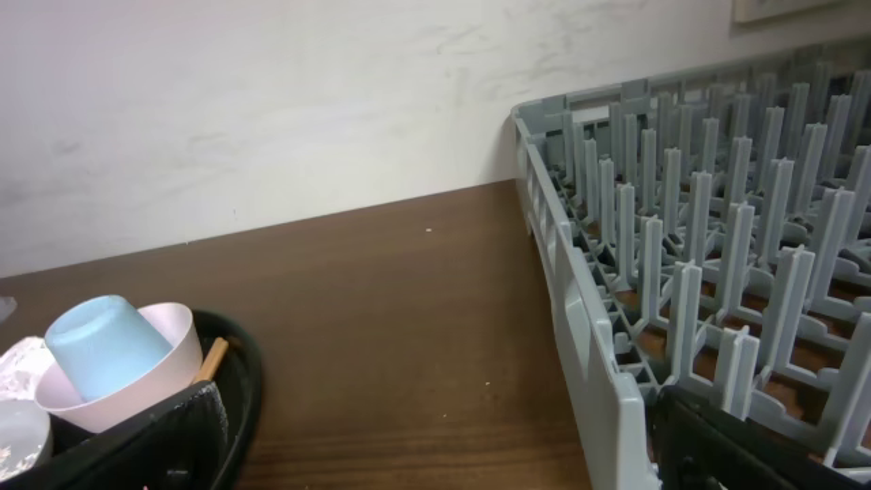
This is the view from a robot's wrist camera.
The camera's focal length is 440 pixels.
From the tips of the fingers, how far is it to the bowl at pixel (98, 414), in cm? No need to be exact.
Roughly 34 centimeters.
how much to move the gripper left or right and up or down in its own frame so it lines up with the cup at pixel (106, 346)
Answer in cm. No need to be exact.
The in-plane displacement from the gripper axis to the cup at pixel (106, 346) amounts to 24 centimeters to the left and 13 centimeters down.
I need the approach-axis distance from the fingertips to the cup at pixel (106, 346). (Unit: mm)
Something like 191 millimeters.
